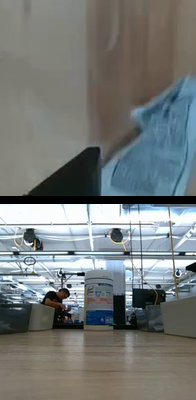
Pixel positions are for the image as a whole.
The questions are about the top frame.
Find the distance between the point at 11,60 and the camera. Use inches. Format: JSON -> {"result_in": 4.3}
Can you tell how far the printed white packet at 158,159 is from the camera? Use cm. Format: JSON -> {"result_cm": 11.2}
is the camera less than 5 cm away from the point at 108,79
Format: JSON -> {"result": false}
